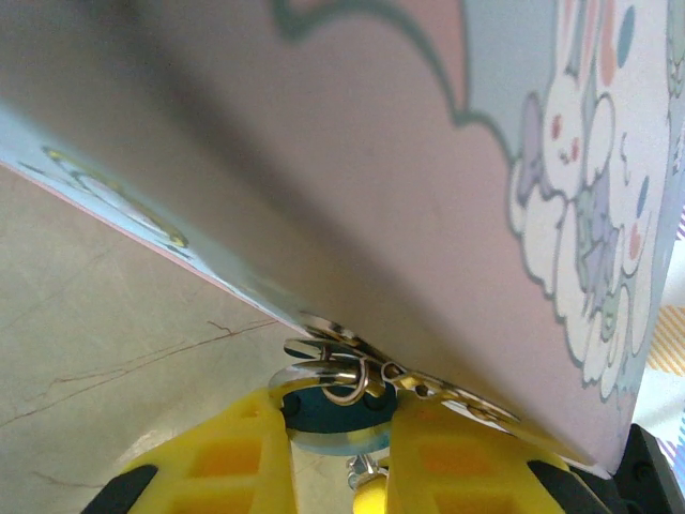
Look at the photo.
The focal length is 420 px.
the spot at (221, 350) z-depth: 10cm
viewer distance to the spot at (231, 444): 7cm
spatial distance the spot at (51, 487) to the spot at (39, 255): 4cm
